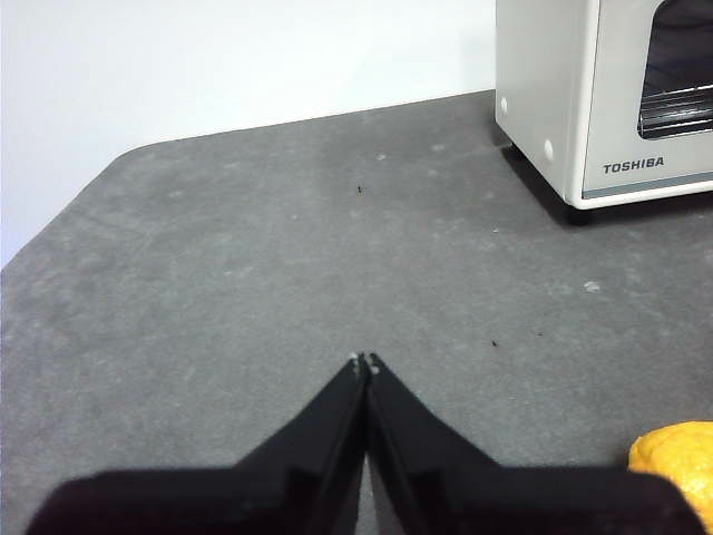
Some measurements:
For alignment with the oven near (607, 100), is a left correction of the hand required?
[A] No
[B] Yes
[A]
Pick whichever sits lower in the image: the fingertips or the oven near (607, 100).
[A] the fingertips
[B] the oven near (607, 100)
[A]
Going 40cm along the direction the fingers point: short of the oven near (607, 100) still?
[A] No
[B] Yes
[A]
